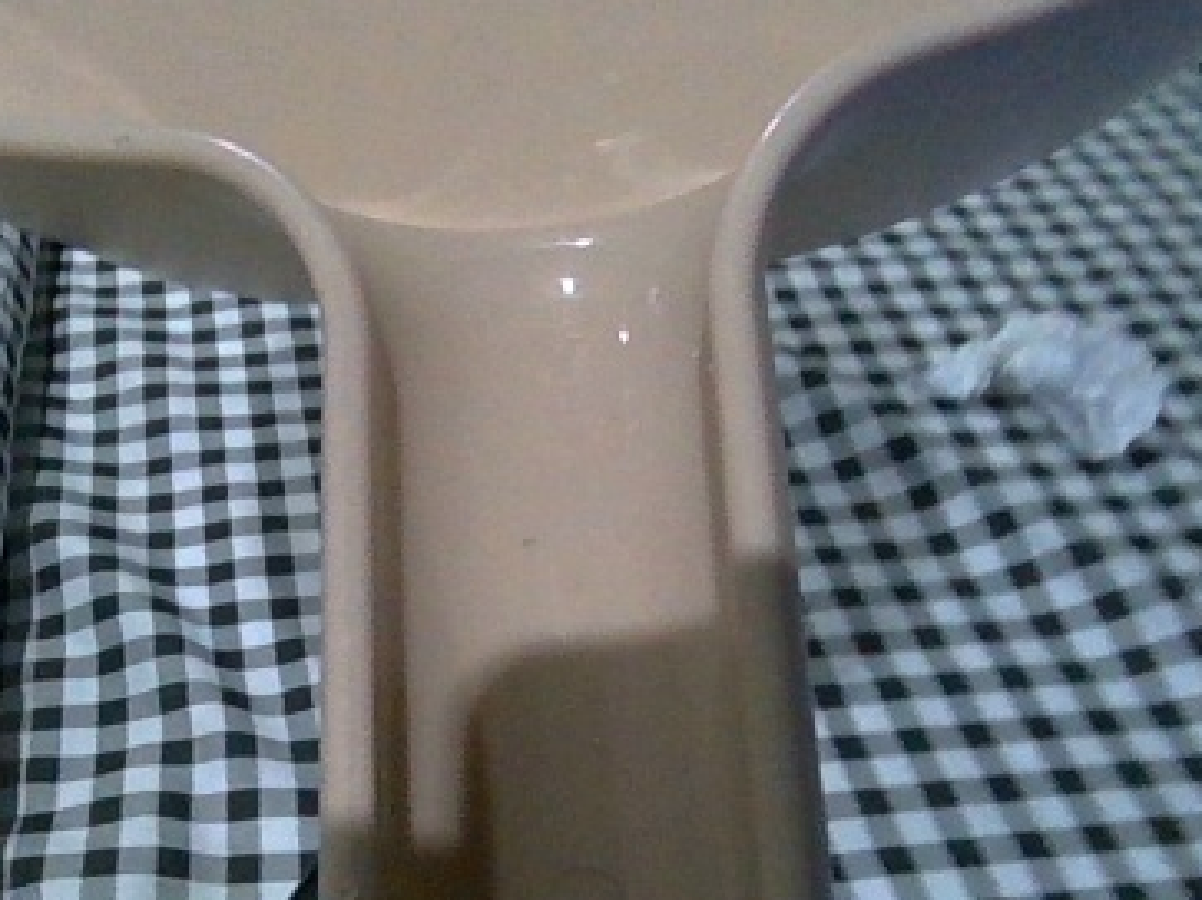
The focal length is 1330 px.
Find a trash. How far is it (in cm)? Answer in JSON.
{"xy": [1084, 372], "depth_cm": 54.8}
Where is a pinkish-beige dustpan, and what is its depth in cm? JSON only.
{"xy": [495, 67], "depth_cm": 16.2}
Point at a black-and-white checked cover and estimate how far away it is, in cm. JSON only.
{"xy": [1150, 696], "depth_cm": 43.6}
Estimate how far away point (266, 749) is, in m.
0.418
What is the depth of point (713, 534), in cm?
8.9
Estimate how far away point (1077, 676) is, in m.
0.443
